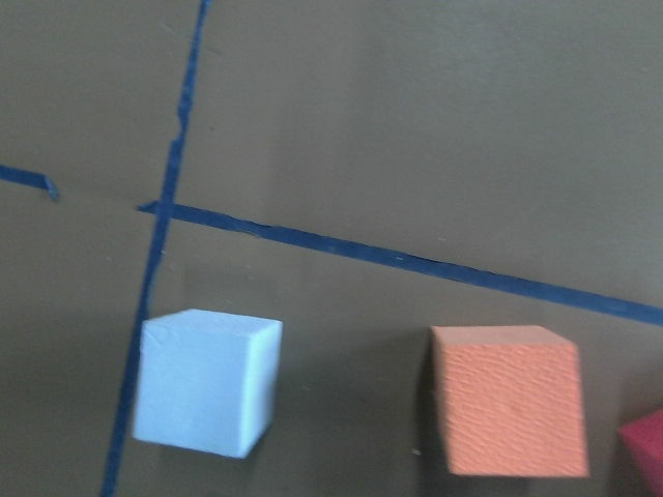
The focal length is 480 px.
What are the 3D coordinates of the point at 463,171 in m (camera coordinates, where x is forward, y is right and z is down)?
(0.286, 0.078, -0.045)

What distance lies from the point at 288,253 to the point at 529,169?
6.02 inches

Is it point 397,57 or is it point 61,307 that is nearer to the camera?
point 397,57

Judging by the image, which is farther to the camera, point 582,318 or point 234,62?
point 234,62

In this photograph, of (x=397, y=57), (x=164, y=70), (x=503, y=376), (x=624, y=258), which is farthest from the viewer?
(x=164, y=70)

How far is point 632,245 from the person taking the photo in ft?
0.890

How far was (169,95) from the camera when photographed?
12.41 inches

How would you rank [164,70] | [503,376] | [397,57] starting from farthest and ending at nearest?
[164,70], [397,57], [503,376]

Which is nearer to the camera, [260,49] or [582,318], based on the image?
[582,318]

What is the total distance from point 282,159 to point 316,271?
0.074m

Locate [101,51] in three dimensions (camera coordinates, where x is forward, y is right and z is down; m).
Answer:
(0.323, -0.157, -0.133)

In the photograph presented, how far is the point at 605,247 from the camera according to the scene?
27.3 cm

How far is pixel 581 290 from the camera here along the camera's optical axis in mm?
275

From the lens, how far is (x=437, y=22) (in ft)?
0.954

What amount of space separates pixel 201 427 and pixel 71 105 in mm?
234

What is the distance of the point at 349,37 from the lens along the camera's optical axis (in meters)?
0.299

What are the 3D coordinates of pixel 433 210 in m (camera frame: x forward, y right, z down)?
(0.288, 0.061, -0.022)

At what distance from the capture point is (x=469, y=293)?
0.931ft

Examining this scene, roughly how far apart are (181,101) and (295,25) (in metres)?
0.089

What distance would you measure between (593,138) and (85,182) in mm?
321

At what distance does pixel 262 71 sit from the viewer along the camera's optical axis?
306 millimetres

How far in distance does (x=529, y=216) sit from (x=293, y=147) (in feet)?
0.487

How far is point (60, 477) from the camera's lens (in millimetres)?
319
